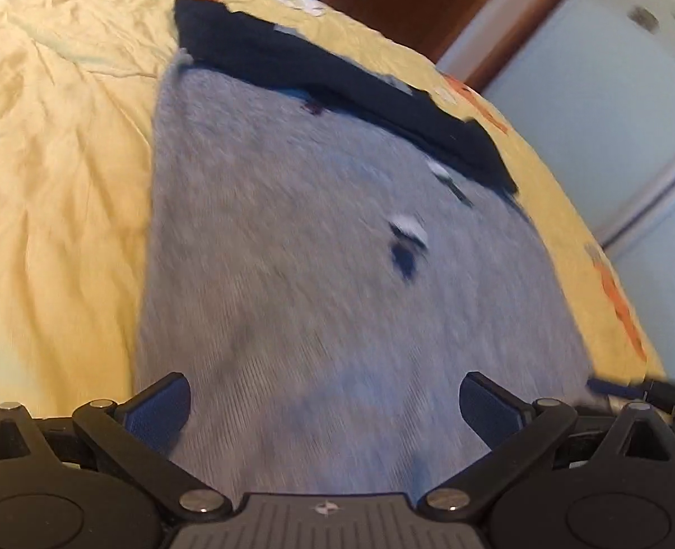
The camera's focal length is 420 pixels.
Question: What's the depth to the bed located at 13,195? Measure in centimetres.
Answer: 14.5 cm

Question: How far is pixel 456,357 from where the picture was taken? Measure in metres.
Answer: 0.246 m

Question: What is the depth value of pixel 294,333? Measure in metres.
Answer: 0.187 m

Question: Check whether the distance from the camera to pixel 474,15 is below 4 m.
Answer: yes

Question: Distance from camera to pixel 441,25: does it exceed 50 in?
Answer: yes

